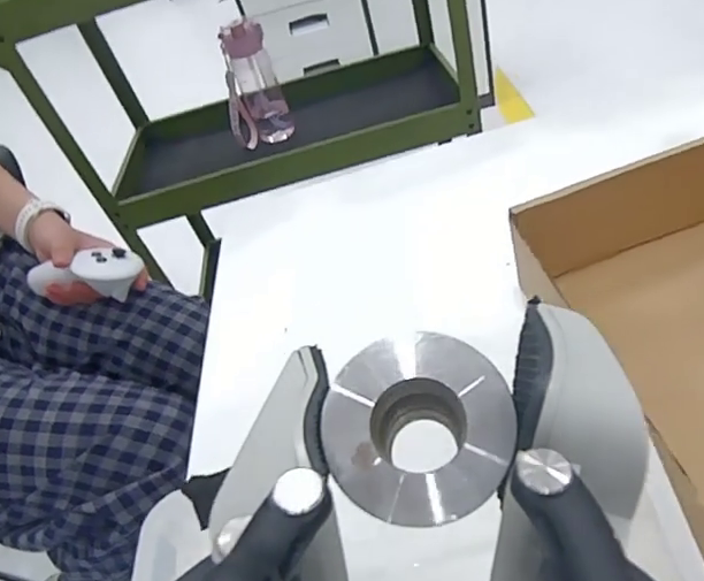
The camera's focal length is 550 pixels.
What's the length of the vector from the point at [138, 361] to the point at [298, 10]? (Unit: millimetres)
1579 millimetres

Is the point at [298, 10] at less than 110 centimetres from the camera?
No

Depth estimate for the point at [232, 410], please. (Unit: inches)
15.5 inches

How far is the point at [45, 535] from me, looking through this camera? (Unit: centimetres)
52.1 centimetres

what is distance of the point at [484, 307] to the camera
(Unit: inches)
15.0 inches

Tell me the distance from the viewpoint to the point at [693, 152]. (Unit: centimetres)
32.8 centimetres

